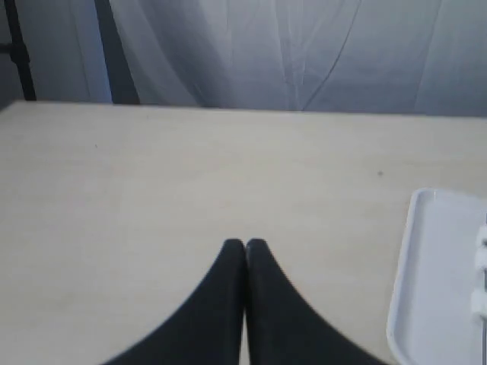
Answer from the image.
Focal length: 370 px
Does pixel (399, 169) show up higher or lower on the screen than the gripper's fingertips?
higher

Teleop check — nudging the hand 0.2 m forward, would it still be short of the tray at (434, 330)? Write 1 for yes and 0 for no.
0

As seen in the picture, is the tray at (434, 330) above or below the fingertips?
below

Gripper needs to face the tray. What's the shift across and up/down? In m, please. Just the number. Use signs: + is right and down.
(0.155, 0.163)

